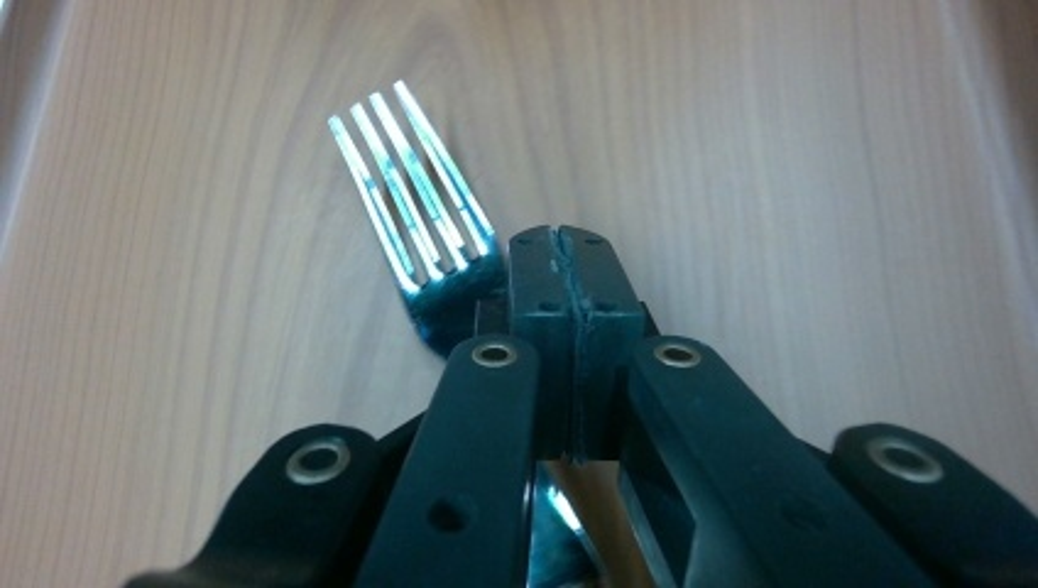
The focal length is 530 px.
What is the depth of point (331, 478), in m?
0.058
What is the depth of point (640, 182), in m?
0.116
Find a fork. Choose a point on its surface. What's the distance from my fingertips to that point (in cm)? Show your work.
Where the fingertips would meet: at (542, 271), depth ≈ 10.8 cm
Fork: at (449, 268), depth ≈ 11.7 cm
Ahead = object depth - fingertip depth = 11.7 - 10.8 = 0.9 cm
Right of the fingertips ≈ -2.0 cm
Down from the fingertips ≈ -0.1 cm
Total distance = √(ahead² + right² + down²) = √(0.9² + (-2.0)² + (-0.1)²) = 2.2 cm
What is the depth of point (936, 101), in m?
0.106
